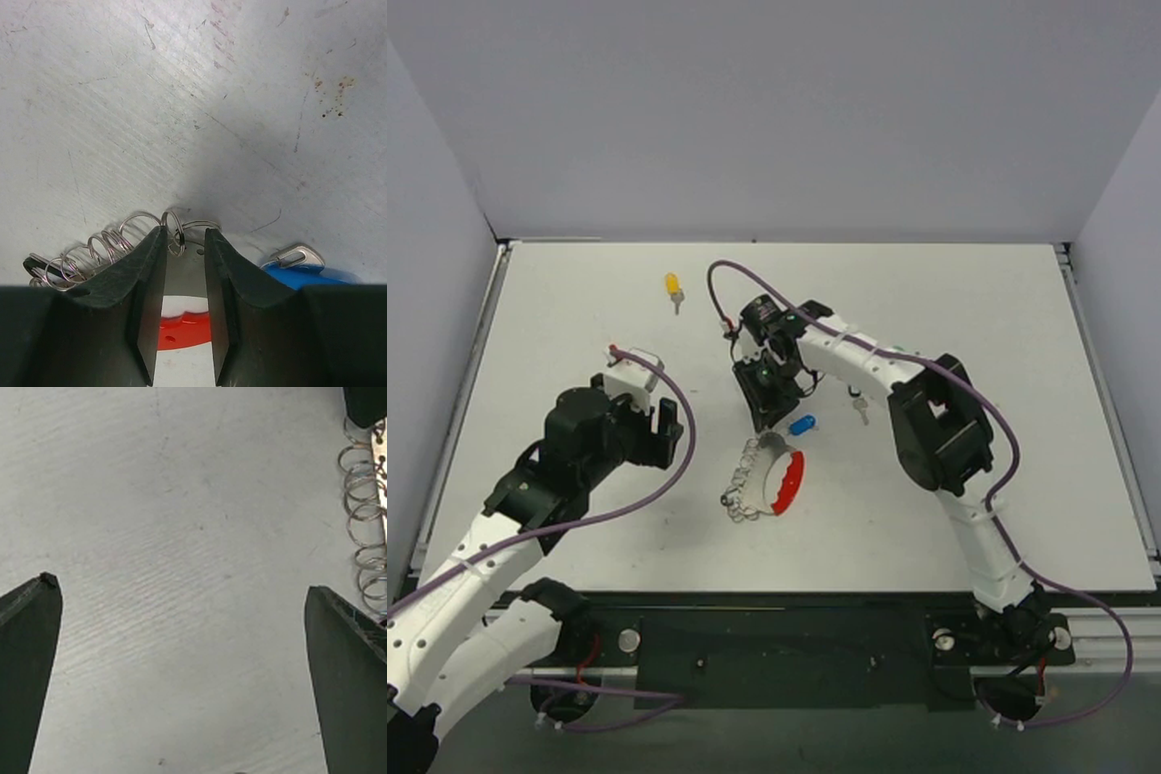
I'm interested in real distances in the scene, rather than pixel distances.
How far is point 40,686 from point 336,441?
24.0 centimetres

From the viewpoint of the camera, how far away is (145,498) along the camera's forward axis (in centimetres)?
31.9

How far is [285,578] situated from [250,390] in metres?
0.107

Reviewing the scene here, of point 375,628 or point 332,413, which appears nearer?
point 375,628

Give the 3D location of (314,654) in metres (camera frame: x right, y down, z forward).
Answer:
(0.028, 0.017, 0.138)

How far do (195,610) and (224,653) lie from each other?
1.03 inches

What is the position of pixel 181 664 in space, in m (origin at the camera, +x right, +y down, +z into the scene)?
(-0.006, 0.042, 0.307)

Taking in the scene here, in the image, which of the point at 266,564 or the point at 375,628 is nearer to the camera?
the point at 375,628

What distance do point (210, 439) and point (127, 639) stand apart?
0.116m

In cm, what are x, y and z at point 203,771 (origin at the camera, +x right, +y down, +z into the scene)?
(0.5, 9.3, 30.1)

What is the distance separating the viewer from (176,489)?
0.320 m

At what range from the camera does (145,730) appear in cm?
30.3

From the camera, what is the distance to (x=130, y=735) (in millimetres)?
302

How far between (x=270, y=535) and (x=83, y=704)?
0.129 m

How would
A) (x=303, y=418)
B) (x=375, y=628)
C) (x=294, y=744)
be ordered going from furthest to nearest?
(x=303, y=418) → (x=294, y=744) → (x=375, y=628)

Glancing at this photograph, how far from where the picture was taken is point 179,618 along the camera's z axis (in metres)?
0.311

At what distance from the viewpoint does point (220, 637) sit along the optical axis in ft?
1.016

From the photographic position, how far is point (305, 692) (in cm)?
30.7

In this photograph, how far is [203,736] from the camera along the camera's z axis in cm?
30.3

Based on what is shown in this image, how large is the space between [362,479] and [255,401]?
7.3cm

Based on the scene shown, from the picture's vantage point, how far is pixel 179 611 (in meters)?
0.311

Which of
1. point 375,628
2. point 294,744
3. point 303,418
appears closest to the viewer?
point 375,628

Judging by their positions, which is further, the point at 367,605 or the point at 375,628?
the point at 367,605
